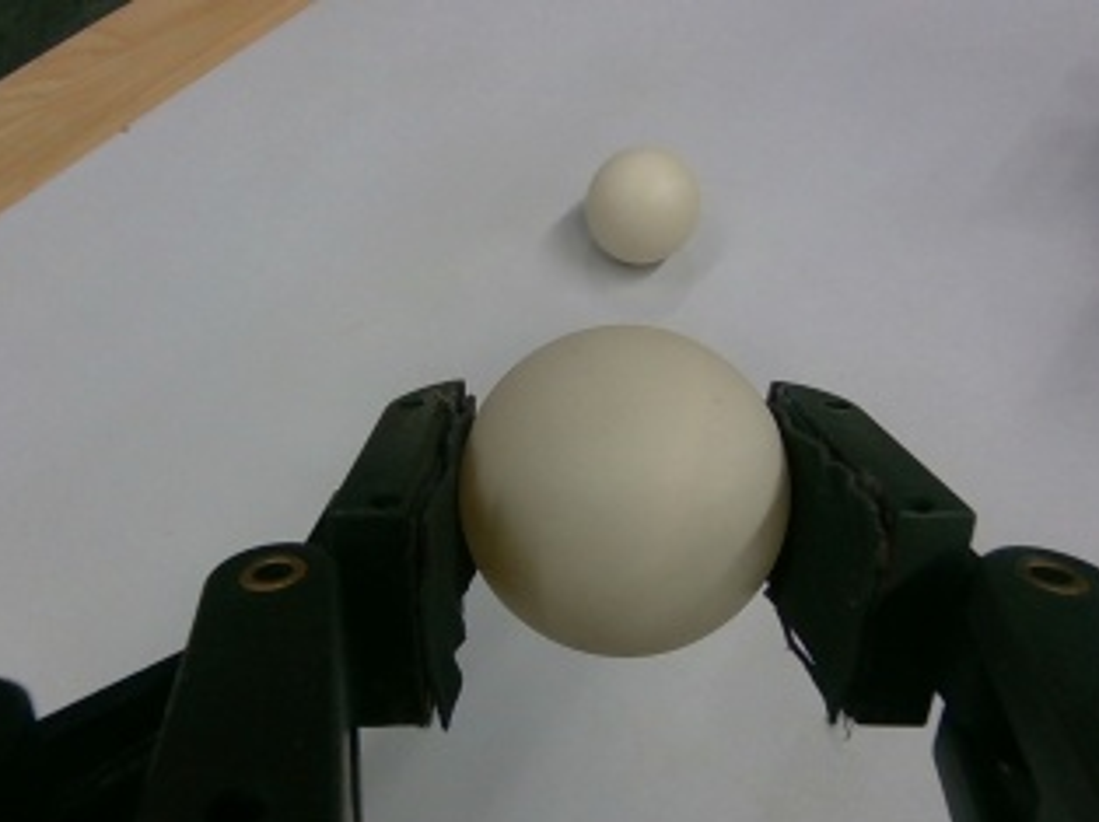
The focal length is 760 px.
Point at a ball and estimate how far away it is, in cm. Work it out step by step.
Location: (642, 208)
Edges: (642, 148), (642, 264)
Apparent span = 264 - 148 = 116 px
Physical span ≈ 3.8 cm
Distance from the camera = focal length * physical span / apparent span = 760 * 3.8 / 116 = 24.9 cm
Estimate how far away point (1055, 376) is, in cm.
26.3
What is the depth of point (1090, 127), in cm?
31.8
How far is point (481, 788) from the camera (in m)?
0.202
